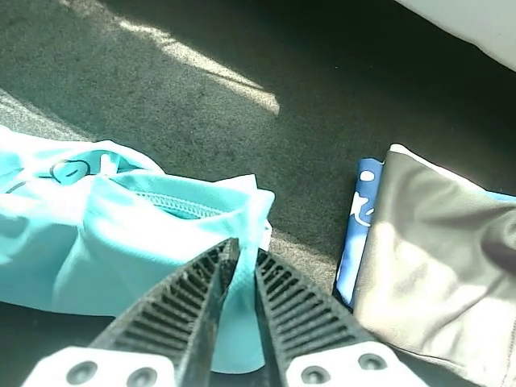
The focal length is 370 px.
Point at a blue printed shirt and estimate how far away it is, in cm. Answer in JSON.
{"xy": [364, 234], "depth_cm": 29.7}
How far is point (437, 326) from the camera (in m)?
0.27
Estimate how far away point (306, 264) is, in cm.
33.0
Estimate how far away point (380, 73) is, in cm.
38.7
